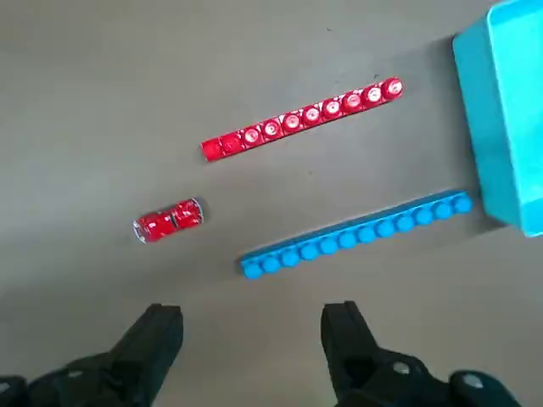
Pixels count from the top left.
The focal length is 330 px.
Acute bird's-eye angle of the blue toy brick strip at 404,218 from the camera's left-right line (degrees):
17
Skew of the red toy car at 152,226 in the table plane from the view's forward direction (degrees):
74
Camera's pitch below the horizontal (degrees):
80
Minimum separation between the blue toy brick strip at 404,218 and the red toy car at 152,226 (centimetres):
8.8
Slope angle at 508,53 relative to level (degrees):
0
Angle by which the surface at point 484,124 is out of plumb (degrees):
5
